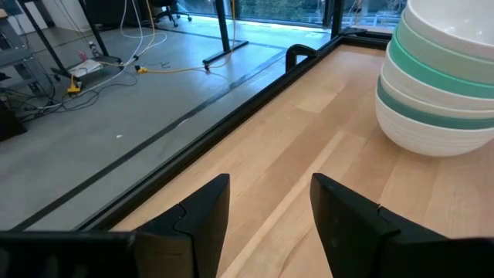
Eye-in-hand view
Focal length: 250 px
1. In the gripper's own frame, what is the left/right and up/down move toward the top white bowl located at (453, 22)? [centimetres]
23.0 cm right, 8.7 cm up
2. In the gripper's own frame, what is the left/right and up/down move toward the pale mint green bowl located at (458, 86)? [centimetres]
19.9 cm right, 2.3 cm up
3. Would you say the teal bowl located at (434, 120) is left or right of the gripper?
Right
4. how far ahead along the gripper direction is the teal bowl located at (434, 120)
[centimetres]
Approx. 17.8 cm
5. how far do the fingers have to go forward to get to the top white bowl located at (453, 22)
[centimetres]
Approx. 22.7 cm
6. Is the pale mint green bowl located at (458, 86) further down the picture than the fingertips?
No
